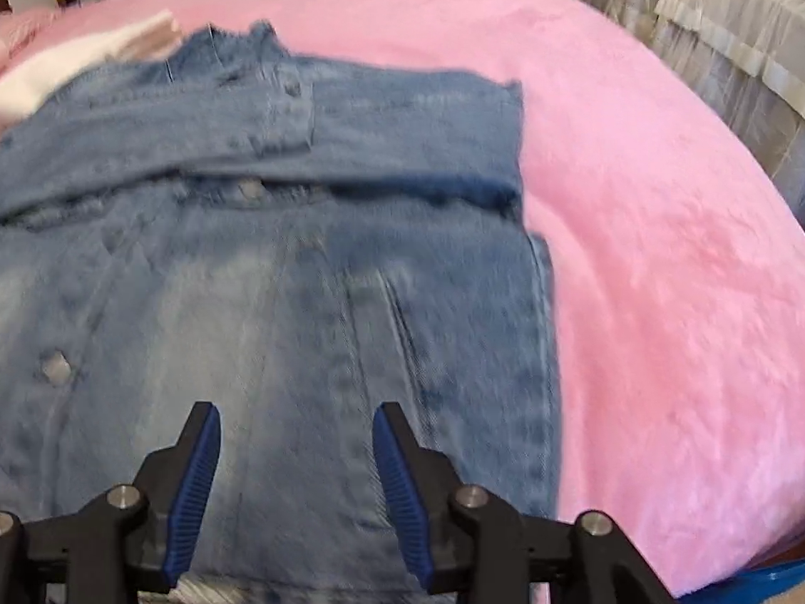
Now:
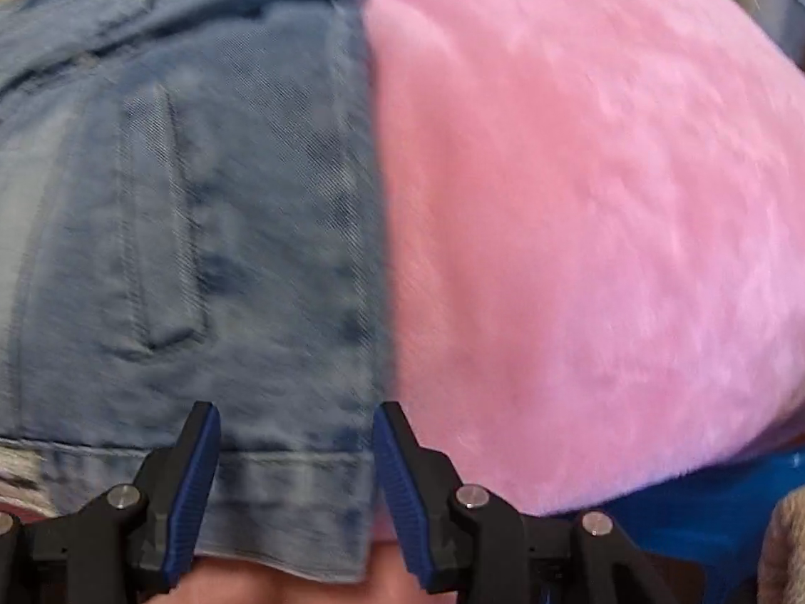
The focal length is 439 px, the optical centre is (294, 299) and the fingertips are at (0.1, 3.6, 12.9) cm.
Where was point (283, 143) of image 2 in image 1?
[497, 367]
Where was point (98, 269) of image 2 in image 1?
[336, 450]
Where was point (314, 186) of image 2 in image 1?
[520, 410]
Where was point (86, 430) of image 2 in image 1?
[319, 580]
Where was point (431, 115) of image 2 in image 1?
[587, 351]
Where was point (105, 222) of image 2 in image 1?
[340, 405]
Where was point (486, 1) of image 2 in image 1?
[616, 227]
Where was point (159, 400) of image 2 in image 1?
[395, 560]
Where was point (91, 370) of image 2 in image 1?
[332, 534]
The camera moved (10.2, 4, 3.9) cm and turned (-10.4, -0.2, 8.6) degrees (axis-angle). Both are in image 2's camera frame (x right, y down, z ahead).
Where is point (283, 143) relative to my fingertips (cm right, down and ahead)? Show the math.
Same point in image 1: (497, 367)
Lens distortion: too large to triangulate
Depth by eye ≈ 15.4 cm
Right of the camera ≈ -0.4 cm
Down from the camera ≈ -5.7 cm
From the fingertips = (right, down, depth) − fingertips = (-0.4, -5.7, 15.4) − (0.1, 3.6, 12.9) = (-0.5, -9.3, 2.5) cm
Between the fingers? no
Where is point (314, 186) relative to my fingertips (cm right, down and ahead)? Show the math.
Same point in image 1: (520, 410)
Lens distortion: too large to triangulate
Depth by eye ≈ 14.6 cm
Right of the camera = (x − centre x) × depth / focal length = (314 − 294) × 14.6 / 439 = 0.7 cm
Down from the camera = (y − centre y) × depth / focal length = (186 − 299) × 14.6 / 439 = -3.8 cm
From the fingertips = (right, down, depth) − fingertips = (0.7, -3.8, 14.6) − (0.1, 3.6, 12.9) = (0.6, -7.4, 1.7) cm
Between the fingers? no
